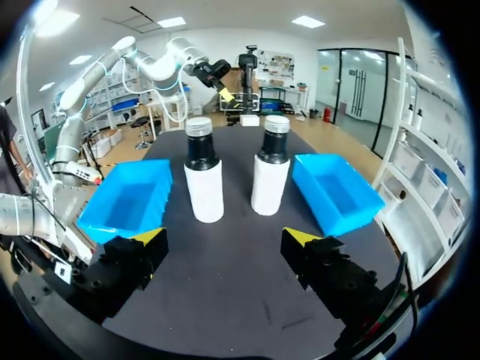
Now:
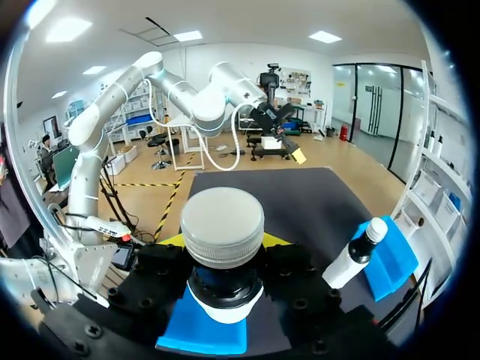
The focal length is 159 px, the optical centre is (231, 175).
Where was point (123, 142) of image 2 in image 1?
[108, 127]
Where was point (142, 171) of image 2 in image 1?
[126, 151]
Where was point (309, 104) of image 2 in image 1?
[292, 86]
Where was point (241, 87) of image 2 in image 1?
[187, 53]
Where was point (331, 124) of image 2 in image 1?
[314, 106]
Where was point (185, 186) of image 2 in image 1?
hidden
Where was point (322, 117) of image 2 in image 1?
[305, 99]
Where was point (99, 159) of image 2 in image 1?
[82, 121]
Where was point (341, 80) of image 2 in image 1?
[325, 64]
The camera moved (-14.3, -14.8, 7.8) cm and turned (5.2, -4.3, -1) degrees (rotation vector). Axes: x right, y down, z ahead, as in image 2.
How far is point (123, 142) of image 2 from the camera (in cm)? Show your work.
In image 1: (108, 127)
Lens distortion: too large to triangulate
Depth ≈ 371.4 cm
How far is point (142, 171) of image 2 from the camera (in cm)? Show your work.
In image 1: (126, 151)
Lens distortion: too large to triangulate
Depth ≈ 232.0 cm
